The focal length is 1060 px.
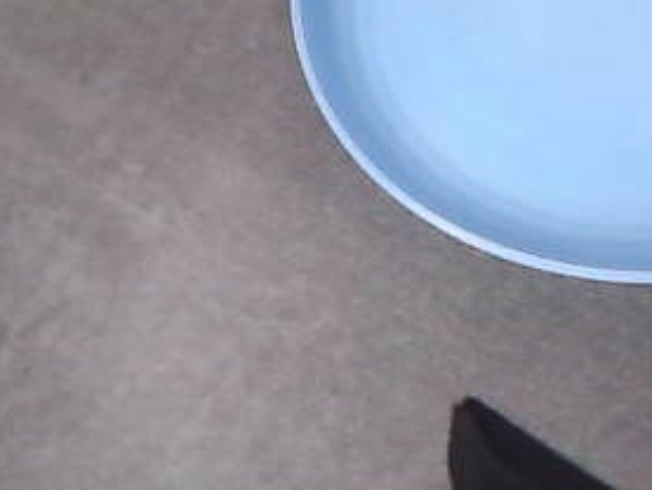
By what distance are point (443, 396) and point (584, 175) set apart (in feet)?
0.249

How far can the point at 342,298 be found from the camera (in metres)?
0.329

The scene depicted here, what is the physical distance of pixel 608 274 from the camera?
29.6 centimetres

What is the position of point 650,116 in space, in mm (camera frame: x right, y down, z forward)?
(93, -38, 321)

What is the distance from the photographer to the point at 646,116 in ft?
1.054

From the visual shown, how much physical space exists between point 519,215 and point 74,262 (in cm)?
14.4

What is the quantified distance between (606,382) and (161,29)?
0.606 ft

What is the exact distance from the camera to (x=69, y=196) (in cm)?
35.7

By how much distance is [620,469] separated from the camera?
30.2cm

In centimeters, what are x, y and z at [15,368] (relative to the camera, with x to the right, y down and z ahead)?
(-10.2, 4.1, 34.4)

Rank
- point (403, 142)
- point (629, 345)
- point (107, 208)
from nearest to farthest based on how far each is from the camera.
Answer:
point (629, 345) → point (403, 142) → point (107, 208)

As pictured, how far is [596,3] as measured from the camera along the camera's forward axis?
0.334 metres

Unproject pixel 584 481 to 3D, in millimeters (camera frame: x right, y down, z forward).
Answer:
(24, 22, 105)

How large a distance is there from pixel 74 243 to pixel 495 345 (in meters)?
0.140

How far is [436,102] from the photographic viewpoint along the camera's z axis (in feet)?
1.101

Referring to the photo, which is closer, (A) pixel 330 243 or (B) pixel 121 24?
(A) pixel 330 243

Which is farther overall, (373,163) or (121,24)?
(121,24)

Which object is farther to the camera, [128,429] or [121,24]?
[121,24]

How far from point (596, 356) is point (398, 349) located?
5.4cm

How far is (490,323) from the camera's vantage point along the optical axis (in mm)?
319

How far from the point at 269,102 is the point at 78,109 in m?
0.069

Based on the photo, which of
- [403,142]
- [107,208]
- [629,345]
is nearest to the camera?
[629,345]

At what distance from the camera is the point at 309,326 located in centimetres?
32.9
